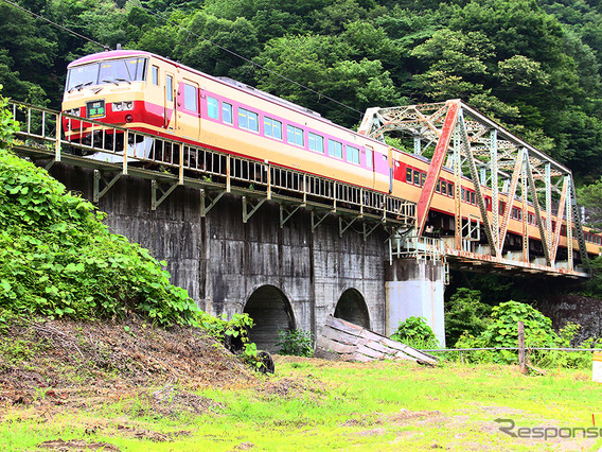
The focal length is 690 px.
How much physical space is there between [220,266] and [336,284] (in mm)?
7023

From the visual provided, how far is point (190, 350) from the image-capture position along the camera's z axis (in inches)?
502

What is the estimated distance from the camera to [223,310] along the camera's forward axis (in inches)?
777

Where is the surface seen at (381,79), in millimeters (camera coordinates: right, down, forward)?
(6728, -12350, 58372)

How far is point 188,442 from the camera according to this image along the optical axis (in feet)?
26.9

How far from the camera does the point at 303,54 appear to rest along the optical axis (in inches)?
2310

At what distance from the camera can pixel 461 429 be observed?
941cm

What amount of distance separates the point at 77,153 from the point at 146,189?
4.03m

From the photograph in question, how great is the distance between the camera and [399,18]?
68.7 metres

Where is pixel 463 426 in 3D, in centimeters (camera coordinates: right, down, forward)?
(226, 278, 966)

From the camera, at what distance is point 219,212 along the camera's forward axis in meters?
20.3

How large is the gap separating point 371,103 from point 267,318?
37096 millimetres

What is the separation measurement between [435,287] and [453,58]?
3451cm

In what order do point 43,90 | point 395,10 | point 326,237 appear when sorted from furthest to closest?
1. point 395,10
2. point 43,90
3. point 326,237

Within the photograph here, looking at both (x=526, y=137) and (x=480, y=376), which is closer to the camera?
(x=480, y=376)

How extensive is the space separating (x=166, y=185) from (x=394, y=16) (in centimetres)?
5649

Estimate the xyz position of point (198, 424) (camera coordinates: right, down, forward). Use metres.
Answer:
(-1.39, 2.70, 9.38)

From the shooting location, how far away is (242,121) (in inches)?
875

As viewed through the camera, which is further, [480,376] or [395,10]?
[395,10]

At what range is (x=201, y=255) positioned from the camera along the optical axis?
1935cm

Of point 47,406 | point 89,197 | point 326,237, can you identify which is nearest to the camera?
point 47,406

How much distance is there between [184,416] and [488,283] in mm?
46321

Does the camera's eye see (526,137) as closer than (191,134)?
No
